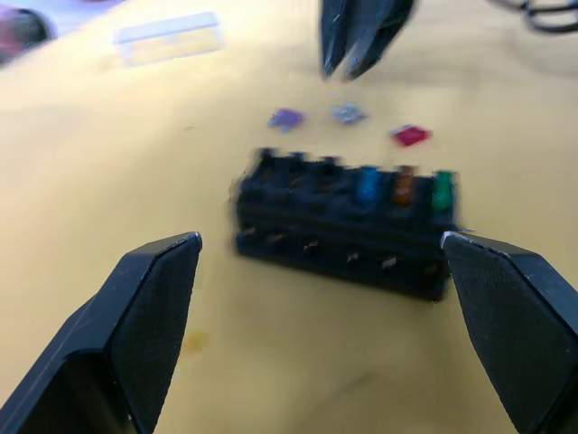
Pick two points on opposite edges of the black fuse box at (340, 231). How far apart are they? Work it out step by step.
Physical size ≈ 4.9 cm
Edge pixels: (331, 275), (356, 167)
Apparent size = √((356 − 331)² + (275 − 167)²) = 111 px
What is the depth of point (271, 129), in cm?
24.5
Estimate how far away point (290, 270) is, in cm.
16.8
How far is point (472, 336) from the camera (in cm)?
8.7
